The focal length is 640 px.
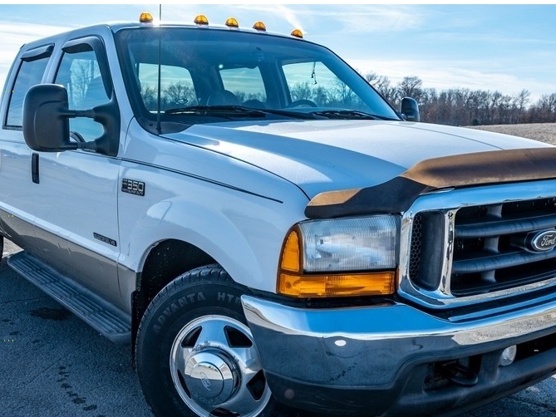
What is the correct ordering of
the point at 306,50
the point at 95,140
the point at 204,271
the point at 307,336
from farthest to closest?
the point at 306,50
the point at 95,140
the point at 204,271
the point at 307,336

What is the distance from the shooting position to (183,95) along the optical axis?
11.2 feet

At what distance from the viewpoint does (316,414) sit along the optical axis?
226 centimetres

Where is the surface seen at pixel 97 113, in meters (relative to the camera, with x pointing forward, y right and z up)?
(3.26, -0.92, 0.48)

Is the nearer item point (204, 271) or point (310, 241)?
point (310, 241)

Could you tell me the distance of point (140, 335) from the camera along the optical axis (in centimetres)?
279

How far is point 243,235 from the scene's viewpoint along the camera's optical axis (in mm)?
2377

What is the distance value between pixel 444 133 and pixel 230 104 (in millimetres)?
1157

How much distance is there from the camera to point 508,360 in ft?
7.97

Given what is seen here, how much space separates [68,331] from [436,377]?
2.92m

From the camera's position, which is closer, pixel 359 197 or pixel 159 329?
pixel 359 197

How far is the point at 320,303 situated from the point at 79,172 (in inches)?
75.0

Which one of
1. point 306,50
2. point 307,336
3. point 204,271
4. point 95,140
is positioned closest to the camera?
point 307,336

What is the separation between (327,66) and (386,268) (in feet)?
7.55

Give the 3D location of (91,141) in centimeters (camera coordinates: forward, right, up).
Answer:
(340, -100, 36)

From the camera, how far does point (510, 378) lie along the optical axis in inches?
93.5

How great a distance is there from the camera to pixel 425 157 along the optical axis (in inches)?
96.8

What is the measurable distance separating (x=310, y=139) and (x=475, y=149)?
0.68 meters

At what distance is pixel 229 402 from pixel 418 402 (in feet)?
2.56

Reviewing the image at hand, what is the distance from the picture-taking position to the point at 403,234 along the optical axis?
2.19m

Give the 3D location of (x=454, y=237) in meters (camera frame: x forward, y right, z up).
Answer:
(2.26, 0.62, -0.10)

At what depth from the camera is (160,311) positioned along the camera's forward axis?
2696 mm
